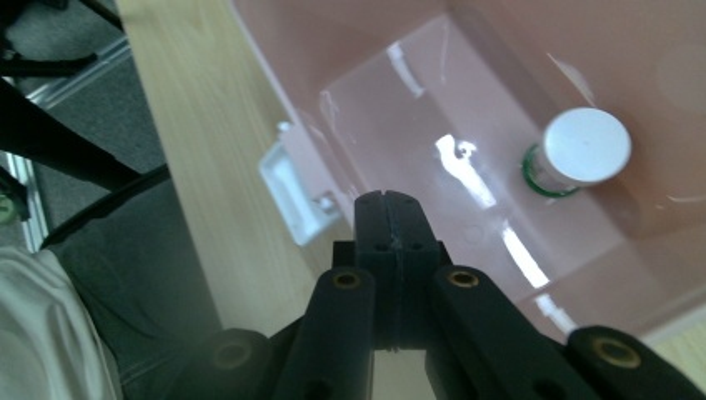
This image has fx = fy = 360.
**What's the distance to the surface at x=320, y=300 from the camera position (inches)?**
2.7 in

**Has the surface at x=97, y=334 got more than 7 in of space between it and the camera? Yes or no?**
yes

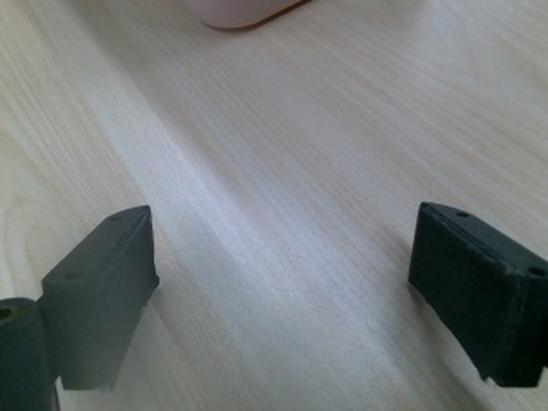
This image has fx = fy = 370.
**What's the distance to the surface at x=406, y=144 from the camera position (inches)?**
5.2 in

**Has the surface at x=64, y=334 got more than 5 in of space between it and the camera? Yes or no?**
no

